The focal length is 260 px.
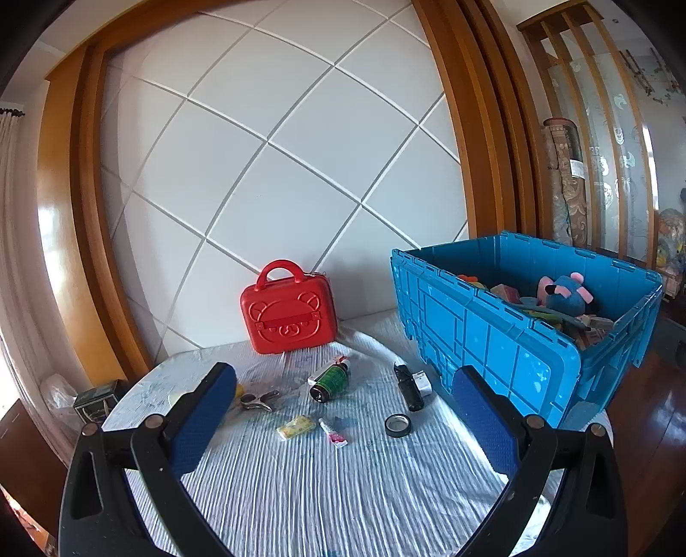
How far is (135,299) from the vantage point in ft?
2.887

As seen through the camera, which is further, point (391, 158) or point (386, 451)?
point (391, 158)

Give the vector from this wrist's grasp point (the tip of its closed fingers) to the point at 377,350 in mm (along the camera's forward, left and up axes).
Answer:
(659, -109, -149)

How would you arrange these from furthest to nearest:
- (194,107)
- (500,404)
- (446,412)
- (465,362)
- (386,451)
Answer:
(194,107) > (446,412) > (386,451) > (465,362) > (500,404)

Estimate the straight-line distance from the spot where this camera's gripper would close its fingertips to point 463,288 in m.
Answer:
0.308

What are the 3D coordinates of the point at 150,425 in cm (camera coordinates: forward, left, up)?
(6.1, 6.3, -4.4)

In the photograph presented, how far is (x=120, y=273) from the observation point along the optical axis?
0.834 meters

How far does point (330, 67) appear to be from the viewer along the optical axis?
75.3 centimetres

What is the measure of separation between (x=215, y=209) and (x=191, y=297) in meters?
0.360

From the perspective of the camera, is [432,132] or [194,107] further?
[432,132]

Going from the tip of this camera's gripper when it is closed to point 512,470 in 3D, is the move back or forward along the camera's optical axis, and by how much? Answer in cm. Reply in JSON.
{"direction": "back", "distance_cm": 7.6}

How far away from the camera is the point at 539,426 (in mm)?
61

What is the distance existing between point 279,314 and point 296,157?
0.558 metres

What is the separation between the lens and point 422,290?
1.665ft

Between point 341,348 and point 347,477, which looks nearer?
point 347,477

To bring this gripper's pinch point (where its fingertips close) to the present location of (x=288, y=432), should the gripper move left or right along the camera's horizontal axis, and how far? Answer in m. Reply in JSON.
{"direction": "left", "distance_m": 0.115}

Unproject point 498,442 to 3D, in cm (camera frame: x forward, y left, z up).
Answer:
(6.7, -5.3, -5.2)

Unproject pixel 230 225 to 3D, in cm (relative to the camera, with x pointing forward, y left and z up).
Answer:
(88.3, 40.8, 23.7)

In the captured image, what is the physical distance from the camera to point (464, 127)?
0.798 meters

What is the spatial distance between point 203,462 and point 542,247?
0.993 meters

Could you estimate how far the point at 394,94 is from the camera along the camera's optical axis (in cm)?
82.5

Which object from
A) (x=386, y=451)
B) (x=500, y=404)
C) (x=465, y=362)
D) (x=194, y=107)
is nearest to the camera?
(x=500, y=404)

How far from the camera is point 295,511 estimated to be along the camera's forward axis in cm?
33.0

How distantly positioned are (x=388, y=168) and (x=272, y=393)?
2.842 feet

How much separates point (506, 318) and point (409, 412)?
1.145ft

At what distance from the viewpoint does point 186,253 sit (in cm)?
87.8

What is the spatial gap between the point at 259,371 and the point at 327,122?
904 mm
